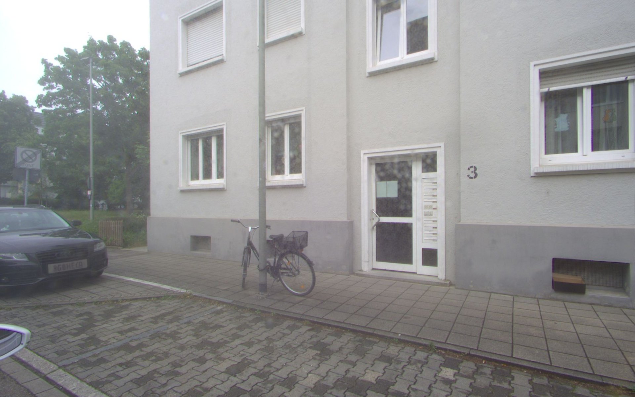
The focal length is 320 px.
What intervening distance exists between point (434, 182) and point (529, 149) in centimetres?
153

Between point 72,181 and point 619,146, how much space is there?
51758 millimetres

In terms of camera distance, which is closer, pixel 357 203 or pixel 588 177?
pixel 588 177

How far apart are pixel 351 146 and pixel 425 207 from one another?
1821mm

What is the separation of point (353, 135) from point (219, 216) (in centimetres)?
401

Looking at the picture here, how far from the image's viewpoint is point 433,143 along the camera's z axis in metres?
5.65

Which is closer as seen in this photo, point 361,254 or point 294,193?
point 361,254

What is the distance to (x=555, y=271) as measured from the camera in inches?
182

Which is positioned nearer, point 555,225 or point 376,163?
point 555,225

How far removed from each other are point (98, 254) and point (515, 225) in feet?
23.4

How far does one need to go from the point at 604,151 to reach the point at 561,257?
1621 millimetres

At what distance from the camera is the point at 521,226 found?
4822mm

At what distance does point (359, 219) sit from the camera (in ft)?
21.0

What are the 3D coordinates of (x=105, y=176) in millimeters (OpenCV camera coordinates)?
(-25265, -3193, 38566)

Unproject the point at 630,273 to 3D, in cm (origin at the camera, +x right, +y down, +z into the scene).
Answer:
(412, 87, 428)

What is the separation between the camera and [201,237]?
8.89m

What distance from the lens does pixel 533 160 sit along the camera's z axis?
479cm

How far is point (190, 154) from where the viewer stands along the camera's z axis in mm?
9175

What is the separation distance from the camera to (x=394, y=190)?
6203 millimetres

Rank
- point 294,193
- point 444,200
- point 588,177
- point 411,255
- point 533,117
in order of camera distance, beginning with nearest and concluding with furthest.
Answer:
point 588,177, point 533,117, point 444,200, point 411,255, point 294,193

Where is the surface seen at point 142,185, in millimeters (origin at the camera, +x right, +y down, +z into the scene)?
(-17921, -1851, 33104)

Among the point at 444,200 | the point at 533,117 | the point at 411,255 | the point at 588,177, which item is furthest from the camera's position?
the point at 411,255

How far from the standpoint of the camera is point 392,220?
6.22 meters
